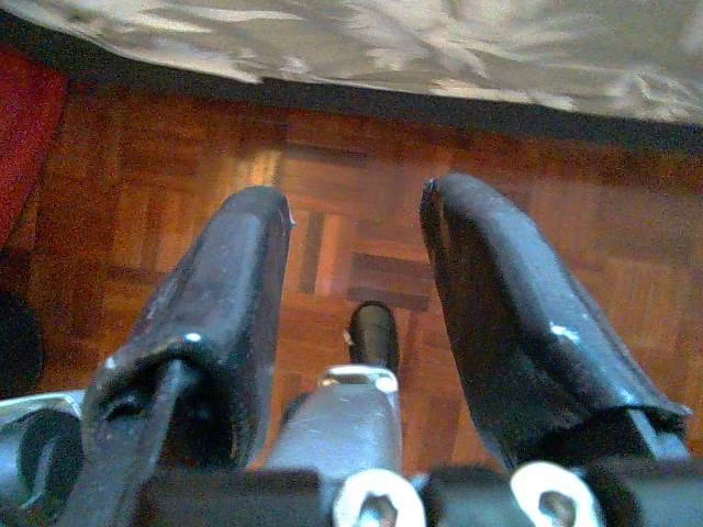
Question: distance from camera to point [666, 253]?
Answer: In this image, the depth of point [666, 253] is roughly 65.9 centimeters.

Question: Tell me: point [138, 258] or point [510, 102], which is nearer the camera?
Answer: Of point [138, 258] and point [510, 102], the lower depth value goes to point [510, 102].

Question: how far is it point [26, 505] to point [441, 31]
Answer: Measured point to point, point [26, 505] and point [441, 31] are 46.7 centimeters apart.

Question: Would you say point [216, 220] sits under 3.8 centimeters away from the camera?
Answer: nope

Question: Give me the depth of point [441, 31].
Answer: In camera coordinates, point [441, 31] has a depth of 37.5 centimeters.

